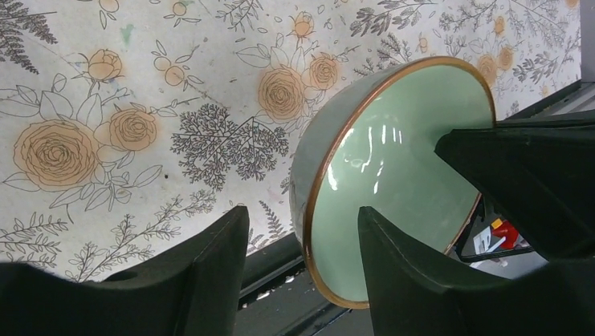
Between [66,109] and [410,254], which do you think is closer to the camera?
[410,254]

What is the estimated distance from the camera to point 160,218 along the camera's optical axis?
0.231 metres

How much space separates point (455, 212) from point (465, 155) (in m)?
0.037

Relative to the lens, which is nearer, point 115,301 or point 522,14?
point 115,301

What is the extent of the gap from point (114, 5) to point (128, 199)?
116mm

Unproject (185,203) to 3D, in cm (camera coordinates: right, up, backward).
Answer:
(-7.6, -2.4, -23.7)

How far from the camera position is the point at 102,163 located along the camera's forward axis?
8.29 inches

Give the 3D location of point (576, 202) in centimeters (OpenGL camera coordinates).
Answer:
(12.9, -1.6, -15.3)

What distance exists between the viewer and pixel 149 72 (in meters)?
0.216

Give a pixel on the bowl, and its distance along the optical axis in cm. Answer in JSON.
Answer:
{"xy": [393, 170], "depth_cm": 18.8}

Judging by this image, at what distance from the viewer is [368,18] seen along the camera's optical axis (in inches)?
11.46

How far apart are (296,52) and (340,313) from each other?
0.231 metres

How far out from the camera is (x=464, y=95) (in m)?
0.158

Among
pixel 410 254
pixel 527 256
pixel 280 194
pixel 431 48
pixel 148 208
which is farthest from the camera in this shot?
pixel 527 256

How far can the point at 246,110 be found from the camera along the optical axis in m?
0.250

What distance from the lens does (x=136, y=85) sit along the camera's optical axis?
21.4 centimetres

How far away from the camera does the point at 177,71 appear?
22.4cm

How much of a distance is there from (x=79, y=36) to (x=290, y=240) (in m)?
0.200
